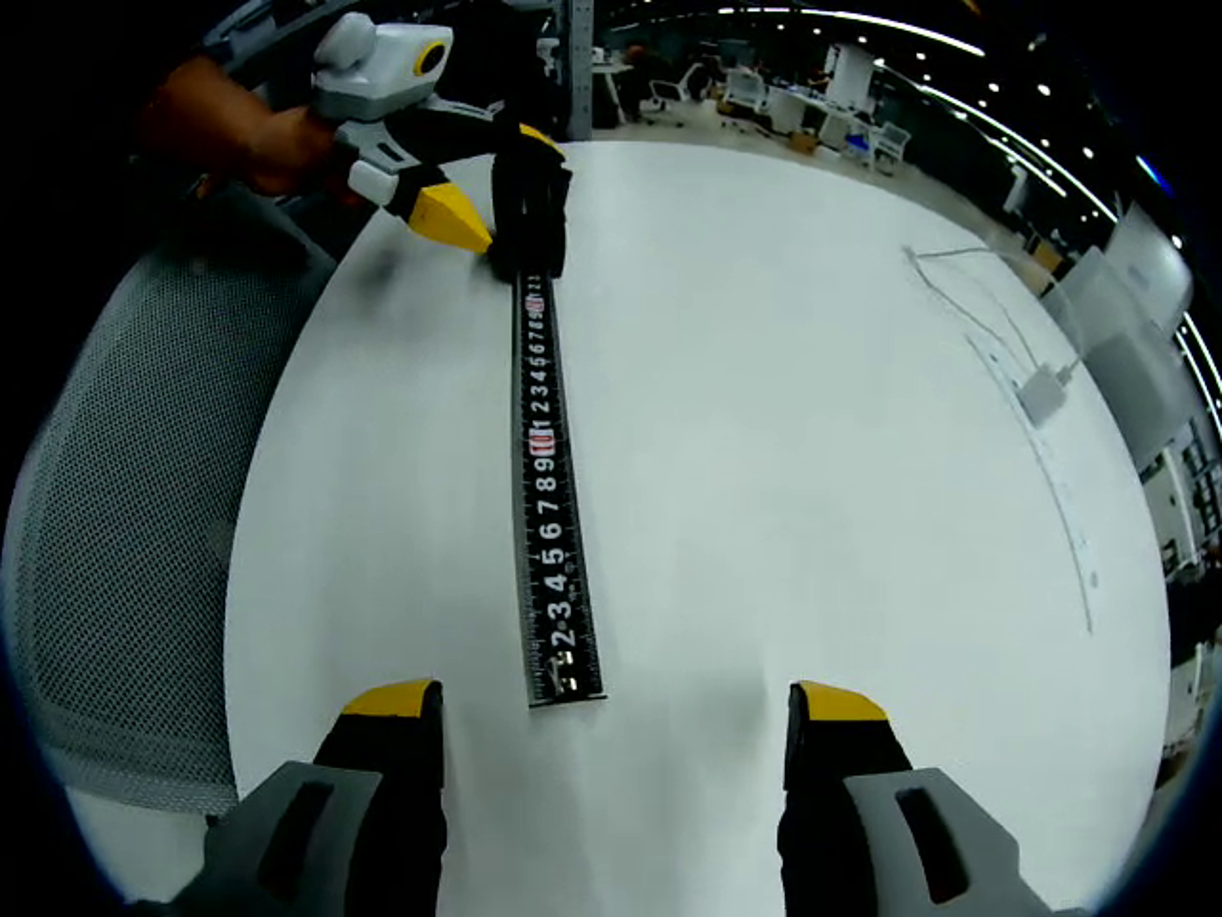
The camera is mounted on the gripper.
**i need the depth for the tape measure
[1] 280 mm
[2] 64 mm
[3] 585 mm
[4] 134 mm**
[4]

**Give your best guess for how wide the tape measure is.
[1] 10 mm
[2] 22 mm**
[2]

